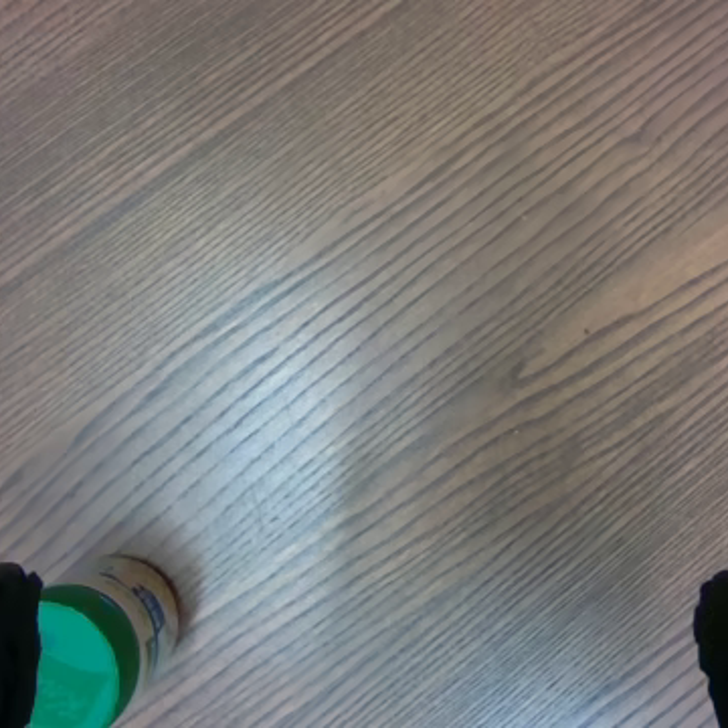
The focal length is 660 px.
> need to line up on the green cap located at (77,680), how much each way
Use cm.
Lining the jaws up with the green cap located at (77,680) requires a translation of 12.4 cm to the left and 15.5 cm down.
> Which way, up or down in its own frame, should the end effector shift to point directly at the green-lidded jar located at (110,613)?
In the gripper frame, pointing straight at the green-lidded jar located at (110,613) requires the gripper to move down.
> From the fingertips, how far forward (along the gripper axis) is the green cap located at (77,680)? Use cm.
The forward offset of the green cap located at (77,680) from the gripper's fingertips along the gripper's pointing direction is 11.3 cm.
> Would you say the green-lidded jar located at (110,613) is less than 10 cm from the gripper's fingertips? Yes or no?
no
